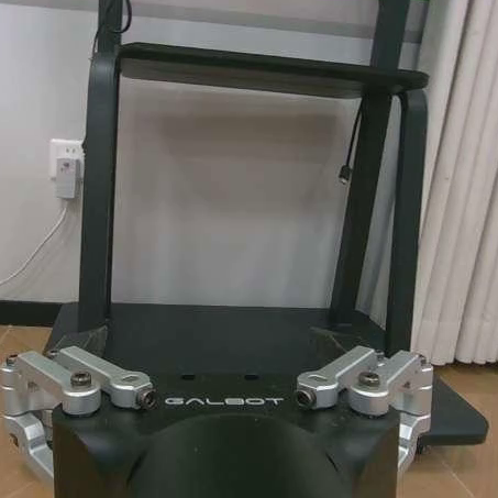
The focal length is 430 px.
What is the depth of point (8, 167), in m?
0.912
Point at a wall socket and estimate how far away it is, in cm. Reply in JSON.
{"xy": [63, 148], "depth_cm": 90.0}
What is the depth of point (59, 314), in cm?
88.2
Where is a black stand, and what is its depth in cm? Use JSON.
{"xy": [143, 330], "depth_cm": 84.8}
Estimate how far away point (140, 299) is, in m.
1.004
